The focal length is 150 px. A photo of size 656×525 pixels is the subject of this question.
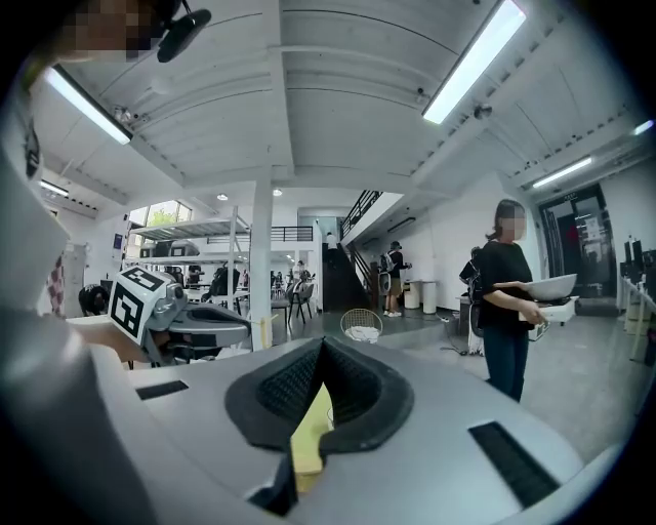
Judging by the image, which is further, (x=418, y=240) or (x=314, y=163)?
(x=418, y=240)

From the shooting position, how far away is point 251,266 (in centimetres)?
194.4

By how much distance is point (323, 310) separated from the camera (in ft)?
13.332

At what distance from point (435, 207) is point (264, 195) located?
3.755 meters

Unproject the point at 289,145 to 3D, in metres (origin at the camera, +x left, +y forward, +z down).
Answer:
(0.425, 1.567, -1.331)

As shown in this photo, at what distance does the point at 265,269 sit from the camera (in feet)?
6.518

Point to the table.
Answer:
(306, 436)

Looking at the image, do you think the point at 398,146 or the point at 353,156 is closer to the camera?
the point at 398,146

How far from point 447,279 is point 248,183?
14.371 feet

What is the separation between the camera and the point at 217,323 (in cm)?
16.9

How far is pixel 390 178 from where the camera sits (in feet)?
7.927

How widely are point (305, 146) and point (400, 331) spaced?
3.146 metres

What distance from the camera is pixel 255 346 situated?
1805mm

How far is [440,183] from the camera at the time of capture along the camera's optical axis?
2.405 m

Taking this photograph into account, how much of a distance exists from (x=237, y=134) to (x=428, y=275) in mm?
4736

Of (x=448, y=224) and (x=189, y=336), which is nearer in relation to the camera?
(x=189, y=336)

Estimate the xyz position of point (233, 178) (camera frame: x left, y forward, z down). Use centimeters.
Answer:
(146.3, 208.6, -125.1)

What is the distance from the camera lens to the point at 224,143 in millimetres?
1544
